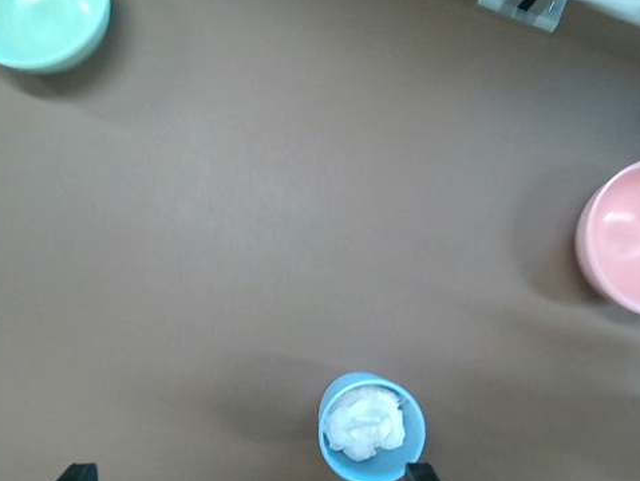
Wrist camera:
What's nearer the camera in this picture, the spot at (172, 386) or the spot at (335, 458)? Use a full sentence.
Of the spot at (335, 458) and the spot at (172, 386), the one nearer the lens is the spot at (335, 458).

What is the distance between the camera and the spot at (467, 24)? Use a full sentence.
From the viewpoint of this photo, the spot at (467, 24) is 520 millimeters away.

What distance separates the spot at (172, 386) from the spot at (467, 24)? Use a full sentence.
The Euclidean distance from the spot at (172, 386) to the spot at (467, 24) measures 443 millimeters.

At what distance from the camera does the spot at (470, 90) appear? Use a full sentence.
Along the camera's viewing axis, the spot at (470, 90) is 514 millimeters out.

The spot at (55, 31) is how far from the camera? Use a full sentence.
The distance between the lens and the spot at (55, 31) is 474 millimeters.

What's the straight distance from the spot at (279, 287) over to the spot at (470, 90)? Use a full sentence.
distance from the spot at (279, 287) to the spot at (470, 90) is roughly 261 millimeters

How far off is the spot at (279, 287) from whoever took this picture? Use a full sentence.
Along the camera's viewing axis, the spot at (279, 287) is 483 millimeters out.

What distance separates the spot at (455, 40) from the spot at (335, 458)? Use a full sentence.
The spot at (335, 458) lies at a distance from the spot at (455, 40) of about 397 millimeters.

